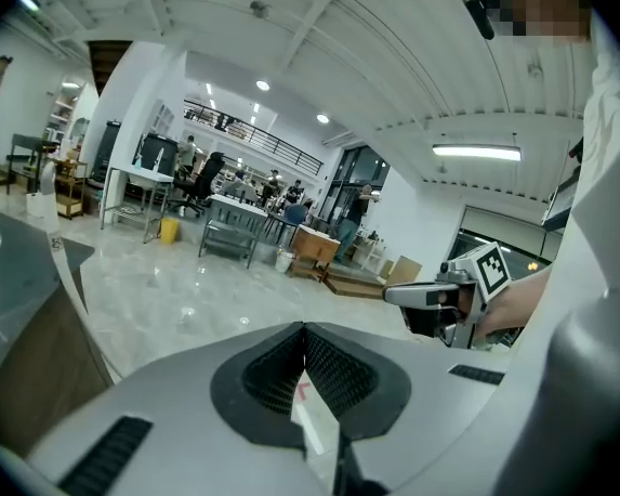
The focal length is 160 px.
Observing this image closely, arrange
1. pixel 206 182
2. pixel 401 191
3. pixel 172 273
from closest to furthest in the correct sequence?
pixel 172 273 → pixel 206 182 → pixel 401 191

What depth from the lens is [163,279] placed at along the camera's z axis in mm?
1111

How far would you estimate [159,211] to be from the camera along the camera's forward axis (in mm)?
1655

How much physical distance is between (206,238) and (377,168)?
18.778 feet

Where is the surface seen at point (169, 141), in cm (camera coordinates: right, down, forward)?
(-201.0, -154.0, 162.5)

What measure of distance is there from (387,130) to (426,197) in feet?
6.527

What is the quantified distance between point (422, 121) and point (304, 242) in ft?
8.005

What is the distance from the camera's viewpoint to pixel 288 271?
2.562 metres

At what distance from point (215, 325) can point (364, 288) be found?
2.612 metres

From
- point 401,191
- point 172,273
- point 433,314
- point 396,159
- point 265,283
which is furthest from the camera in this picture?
point 401,191

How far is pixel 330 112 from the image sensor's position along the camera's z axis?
7.659ft

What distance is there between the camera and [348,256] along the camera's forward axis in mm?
4595

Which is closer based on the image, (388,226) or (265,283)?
(265,283)

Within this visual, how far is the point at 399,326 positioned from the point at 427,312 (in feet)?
8.581

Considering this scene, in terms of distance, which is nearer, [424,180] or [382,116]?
[382,116]

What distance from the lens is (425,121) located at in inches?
65.36

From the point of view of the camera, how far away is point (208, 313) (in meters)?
1.082

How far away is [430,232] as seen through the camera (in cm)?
319.0

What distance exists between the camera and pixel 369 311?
2.382 m

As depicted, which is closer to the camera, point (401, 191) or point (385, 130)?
point (385, 130)

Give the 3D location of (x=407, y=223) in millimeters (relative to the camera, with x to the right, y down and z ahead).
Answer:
(2400, -588, 3710)

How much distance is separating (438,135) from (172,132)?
5866 mm

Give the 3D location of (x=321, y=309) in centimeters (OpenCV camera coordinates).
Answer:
(14.8, 74.0, 191.7)
